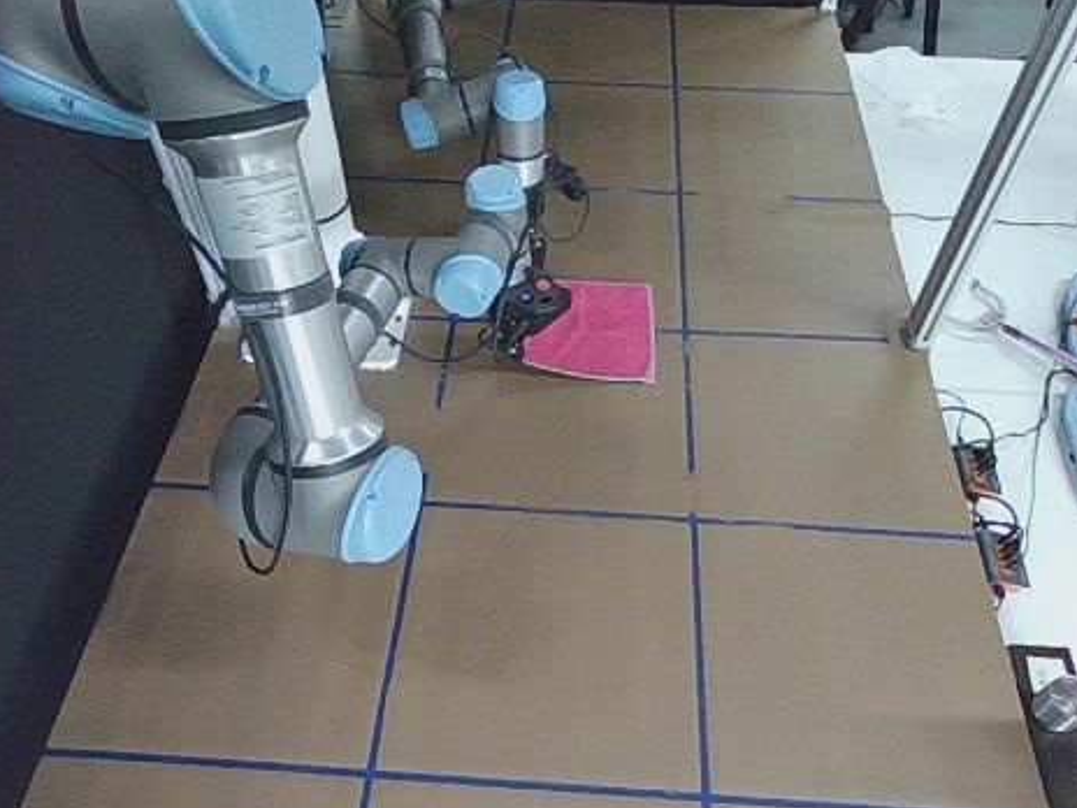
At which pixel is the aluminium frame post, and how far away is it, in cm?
(1071, 29), 101.4 cm
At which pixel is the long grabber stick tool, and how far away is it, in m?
(999, 316), 1.618 m
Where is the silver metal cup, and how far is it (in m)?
(1066, 702), 1.087 m
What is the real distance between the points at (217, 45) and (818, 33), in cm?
194.1
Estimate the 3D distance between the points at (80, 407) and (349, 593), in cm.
47.9
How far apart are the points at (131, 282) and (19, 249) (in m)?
0.31
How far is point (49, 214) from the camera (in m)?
1.09
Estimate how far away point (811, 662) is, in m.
1.11
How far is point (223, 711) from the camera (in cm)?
106.6
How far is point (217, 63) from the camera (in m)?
0.59
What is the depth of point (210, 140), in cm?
62.7
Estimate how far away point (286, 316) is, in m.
0.72
